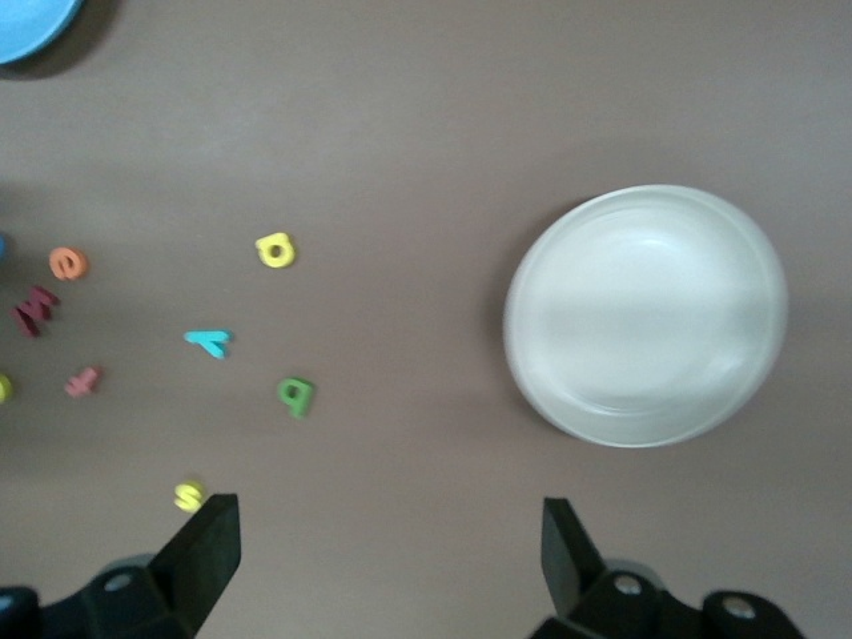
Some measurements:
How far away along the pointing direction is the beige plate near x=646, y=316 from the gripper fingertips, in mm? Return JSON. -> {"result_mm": 237}
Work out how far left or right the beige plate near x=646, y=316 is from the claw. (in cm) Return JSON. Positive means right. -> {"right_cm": 18.0}
